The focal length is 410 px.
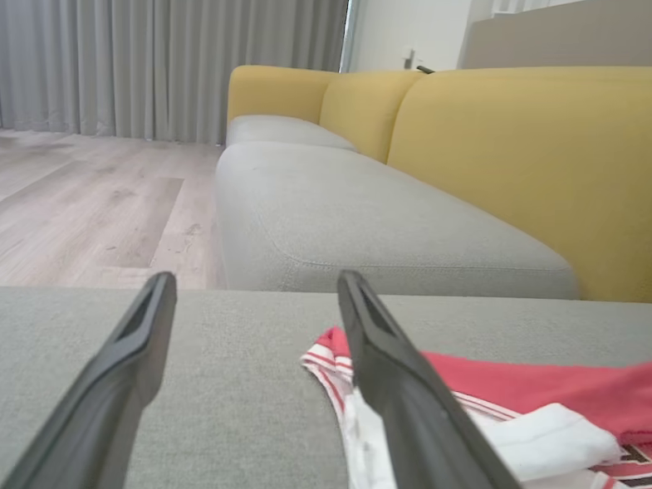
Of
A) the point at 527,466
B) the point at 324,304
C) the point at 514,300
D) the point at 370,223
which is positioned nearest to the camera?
the point at 527,466

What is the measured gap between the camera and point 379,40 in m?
2.694

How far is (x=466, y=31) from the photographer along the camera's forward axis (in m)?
1.767

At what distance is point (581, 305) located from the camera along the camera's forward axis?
51.3cm

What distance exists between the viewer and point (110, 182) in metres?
1.953

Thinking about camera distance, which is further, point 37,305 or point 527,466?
point 37,305

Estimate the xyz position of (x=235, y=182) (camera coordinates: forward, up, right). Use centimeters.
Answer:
(104.1, 16.4, -23.6)

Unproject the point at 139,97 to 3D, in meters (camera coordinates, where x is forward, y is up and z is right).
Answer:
(3.222, 1.253, -1.569)

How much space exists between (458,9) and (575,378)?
1.923 metres

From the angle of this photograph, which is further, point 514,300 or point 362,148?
point 362,148

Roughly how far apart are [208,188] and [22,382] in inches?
78.57

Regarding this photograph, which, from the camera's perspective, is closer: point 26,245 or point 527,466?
point 527,466

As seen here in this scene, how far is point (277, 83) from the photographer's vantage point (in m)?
2.672

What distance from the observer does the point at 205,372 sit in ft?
0.878

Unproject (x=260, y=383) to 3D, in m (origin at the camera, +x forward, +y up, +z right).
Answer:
(0.266, -0.093, -0.044)

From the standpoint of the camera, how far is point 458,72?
137.3 centimetres

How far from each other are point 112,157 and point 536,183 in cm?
249.3

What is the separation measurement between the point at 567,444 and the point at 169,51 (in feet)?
12.037

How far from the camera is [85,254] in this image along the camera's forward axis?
1179 millimetres

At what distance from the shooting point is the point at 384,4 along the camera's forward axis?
2.661 metres

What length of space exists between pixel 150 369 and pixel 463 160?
3.987ft

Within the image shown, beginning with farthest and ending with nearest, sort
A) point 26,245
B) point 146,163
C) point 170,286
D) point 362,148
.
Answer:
point 146,163 → point 362,148 → point 26,245 → point 170,286

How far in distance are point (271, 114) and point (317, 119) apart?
12.25 inches
